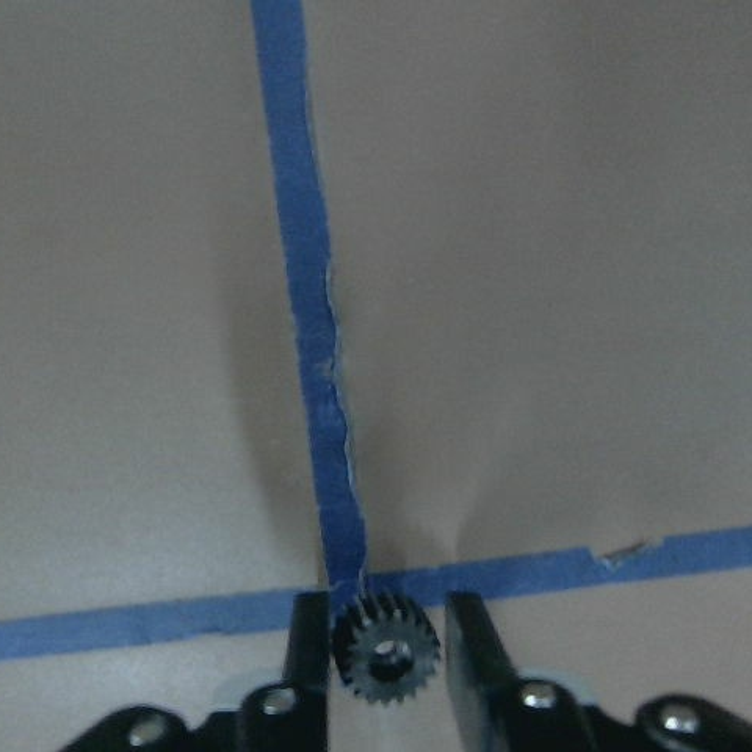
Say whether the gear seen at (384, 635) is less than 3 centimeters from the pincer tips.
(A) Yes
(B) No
(A) Yes
